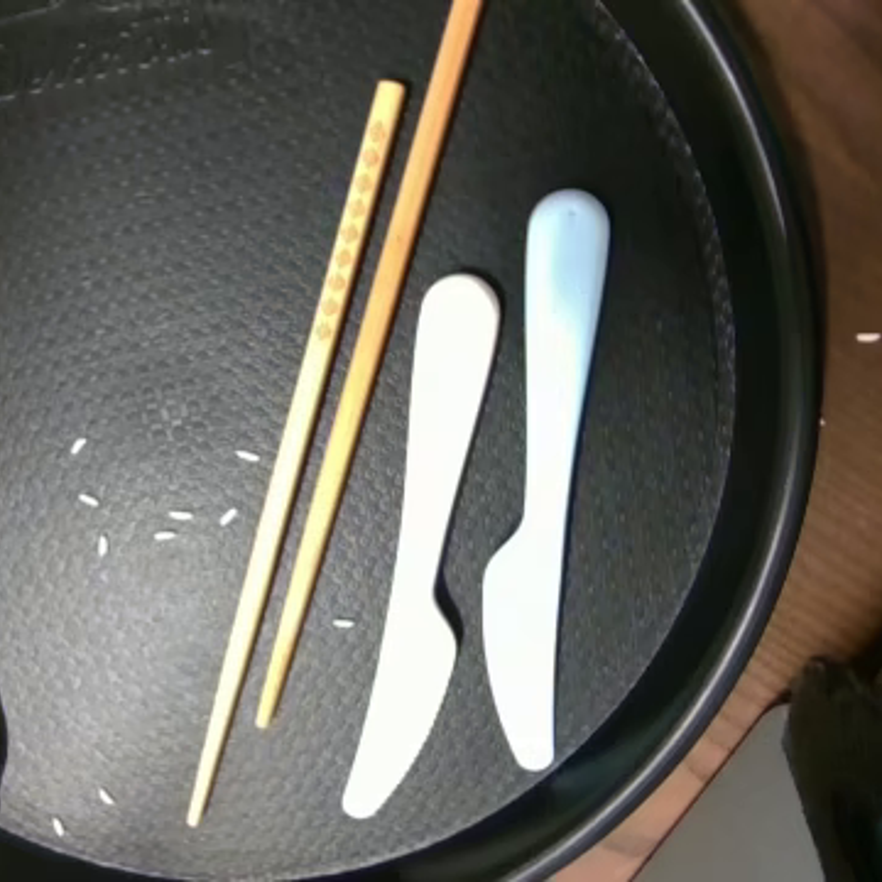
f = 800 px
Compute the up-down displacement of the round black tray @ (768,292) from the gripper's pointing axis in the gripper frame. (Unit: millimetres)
up: 18 millimeters
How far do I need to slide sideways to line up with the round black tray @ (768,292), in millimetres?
right: 100 millimeters
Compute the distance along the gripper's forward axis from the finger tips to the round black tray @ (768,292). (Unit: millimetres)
137 millimeters
